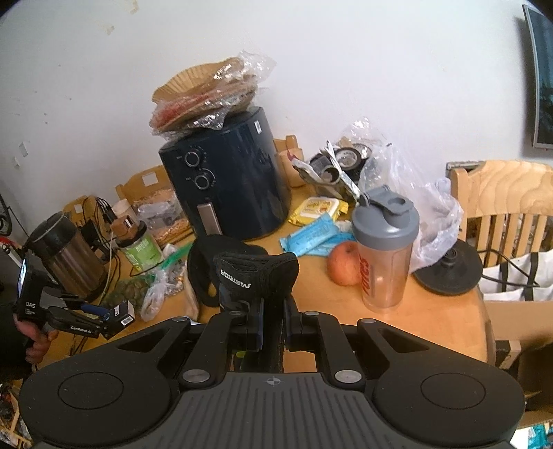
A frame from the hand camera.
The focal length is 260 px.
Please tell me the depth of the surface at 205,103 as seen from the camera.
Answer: about 38.8 cm
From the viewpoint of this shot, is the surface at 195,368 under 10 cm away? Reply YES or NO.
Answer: YES
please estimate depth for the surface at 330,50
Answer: about 59.2 cm
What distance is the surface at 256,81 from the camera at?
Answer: about 47.2 cm
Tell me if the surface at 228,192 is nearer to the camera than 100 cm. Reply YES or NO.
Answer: YES
